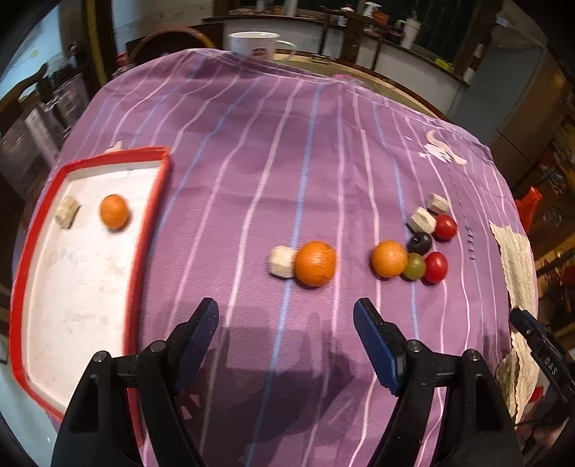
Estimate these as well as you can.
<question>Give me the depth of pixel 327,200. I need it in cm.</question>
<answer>Approximately 22.9 cm.</answer>
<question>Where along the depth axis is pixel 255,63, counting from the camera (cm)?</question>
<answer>Approximately 33.8 cm.</answer>
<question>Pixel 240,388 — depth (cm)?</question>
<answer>Approximately 13.8 cm.</answer>
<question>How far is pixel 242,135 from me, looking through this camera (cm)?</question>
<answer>Approximately 26.3 cm.</answer>
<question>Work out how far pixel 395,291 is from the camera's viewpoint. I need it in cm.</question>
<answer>Approximately 19.1 cm.</answer>
